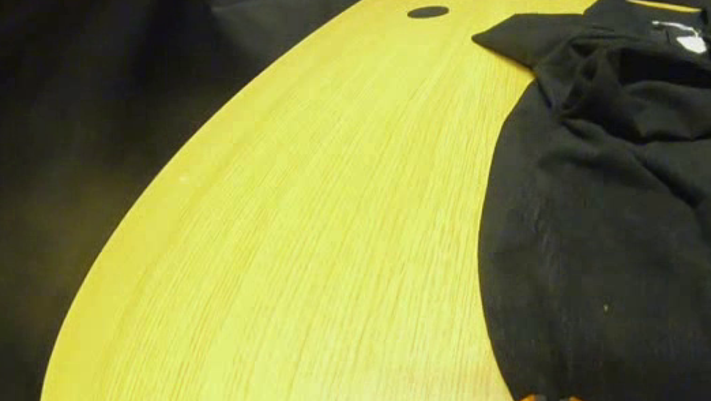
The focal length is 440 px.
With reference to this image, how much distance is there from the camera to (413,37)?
0.436 meters

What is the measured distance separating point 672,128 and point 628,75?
5.6cm

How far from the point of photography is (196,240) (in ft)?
0.812

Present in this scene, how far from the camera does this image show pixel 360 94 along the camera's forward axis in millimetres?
341

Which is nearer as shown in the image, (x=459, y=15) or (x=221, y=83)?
(x=459, y=15)

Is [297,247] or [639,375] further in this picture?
[297,247]

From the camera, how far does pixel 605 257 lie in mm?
161

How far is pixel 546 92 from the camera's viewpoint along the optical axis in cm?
27.1

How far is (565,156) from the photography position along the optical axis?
0.700 ft

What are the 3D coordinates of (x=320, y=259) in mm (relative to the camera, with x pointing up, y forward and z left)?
(-32, 212, 18)

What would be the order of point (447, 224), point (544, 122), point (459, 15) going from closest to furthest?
point (447, 224) → point (544, 122) → point (459, 15)

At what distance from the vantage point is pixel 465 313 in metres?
0.169

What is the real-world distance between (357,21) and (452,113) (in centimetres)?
31.5

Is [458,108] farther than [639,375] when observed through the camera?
Yes

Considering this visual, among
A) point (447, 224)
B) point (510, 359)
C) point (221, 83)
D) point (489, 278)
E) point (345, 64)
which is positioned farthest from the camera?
point (221, 83)

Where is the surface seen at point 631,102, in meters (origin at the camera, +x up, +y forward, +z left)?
(0.075, 0.224, -0.166)

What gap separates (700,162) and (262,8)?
0.907 m

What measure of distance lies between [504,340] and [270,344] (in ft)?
0.334

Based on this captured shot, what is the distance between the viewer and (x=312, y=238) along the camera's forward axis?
22.5 centimetres

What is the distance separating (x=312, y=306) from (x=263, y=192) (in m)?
0.101

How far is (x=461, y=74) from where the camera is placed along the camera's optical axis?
0.339m

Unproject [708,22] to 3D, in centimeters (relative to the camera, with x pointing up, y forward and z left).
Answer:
(24.1, 31.7, -35.2)

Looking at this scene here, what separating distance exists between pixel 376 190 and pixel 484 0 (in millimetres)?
432
